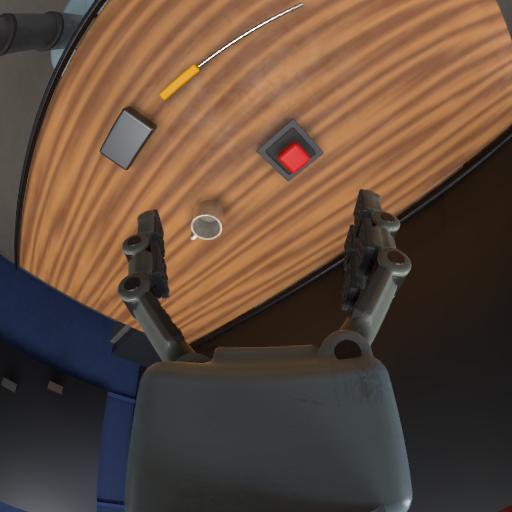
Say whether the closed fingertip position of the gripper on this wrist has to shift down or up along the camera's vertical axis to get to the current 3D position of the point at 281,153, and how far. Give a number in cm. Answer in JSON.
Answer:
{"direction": "up", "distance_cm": 18.5}

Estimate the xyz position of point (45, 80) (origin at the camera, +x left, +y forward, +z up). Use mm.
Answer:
(1300, 805, 1084)

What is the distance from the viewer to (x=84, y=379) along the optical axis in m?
1.93

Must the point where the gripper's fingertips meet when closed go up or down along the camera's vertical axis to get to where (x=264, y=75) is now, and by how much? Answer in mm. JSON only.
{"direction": "up", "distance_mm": 343}

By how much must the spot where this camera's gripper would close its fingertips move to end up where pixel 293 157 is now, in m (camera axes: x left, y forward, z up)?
(-0.075, 0.316, 0.176)

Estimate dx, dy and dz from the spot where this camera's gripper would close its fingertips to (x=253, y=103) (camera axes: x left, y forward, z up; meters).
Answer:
(0.006, 0.297, 0.297)

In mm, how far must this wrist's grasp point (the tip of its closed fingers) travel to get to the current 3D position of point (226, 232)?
547

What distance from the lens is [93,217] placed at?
1.990ft

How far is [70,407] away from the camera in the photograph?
1.57 metres

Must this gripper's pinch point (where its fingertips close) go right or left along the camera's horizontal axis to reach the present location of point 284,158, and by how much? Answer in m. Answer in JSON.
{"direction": "right", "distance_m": 0.057}

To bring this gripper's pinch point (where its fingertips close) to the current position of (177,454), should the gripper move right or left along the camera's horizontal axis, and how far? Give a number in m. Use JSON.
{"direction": "left", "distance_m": 0.017}

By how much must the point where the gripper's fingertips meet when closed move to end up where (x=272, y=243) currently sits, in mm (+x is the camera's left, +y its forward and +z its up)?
(-48, 577, 15)

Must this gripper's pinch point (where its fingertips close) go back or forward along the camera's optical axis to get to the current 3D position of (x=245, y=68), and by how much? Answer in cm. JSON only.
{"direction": "forward", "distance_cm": 24.2}

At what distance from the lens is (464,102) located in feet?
1.28

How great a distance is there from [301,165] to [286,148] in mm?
48

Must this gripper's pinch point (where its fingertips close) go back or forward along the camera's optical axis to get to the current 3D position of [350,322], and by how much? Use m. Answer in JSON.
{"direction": "back", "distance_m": 0.073}

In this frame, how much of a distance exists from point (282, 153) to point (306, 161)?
2.07 inches

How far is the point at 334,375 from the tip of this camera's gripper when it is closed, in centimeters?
10.8

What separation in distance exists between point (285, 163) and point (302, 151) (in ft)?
0.14

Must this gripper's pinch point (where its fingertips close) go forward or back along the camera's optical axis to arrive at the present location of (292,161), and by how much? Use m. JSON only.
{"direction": "forward", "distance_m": 0.322}
